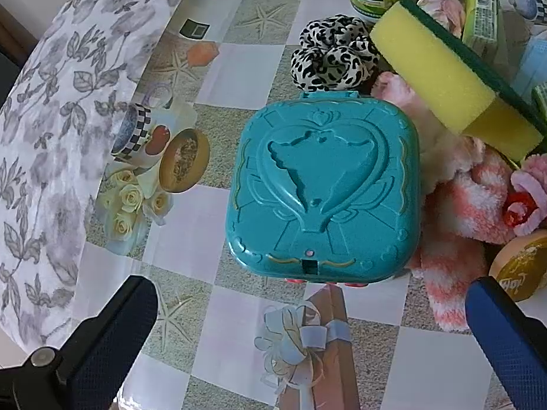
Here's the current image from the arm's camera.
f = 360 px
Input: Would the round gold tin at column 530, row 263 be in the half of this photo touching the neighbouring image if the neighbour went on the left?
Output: No
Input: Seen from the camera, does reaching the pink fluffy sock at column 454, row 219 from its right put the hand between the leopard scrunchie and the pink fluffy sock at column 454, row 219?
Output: No
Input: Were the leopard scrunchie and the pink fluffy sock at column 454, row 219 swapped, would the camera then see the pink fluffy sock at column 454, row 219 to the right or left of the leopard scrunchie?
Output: Left
